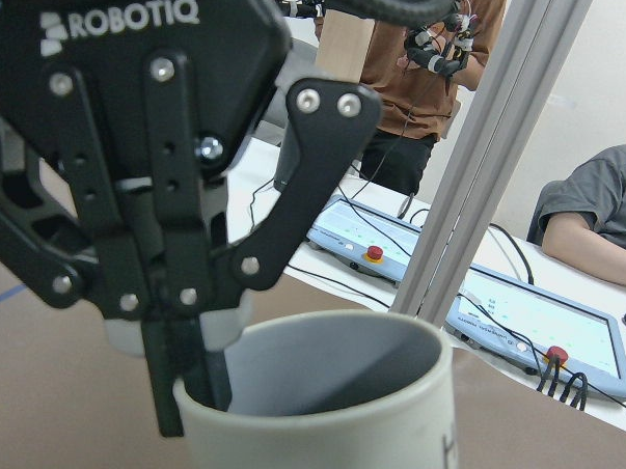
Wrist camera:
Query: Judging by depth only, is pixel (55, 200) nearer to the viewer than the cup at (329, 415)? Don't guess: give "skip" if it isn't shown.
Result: no
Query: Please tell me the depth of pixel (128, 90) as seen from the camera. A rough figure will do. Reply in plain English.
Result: Roughly 12 centimetres.
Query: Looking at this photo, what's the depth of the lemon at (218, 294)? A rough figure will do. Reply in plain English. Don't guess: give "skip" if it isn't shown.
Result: skip
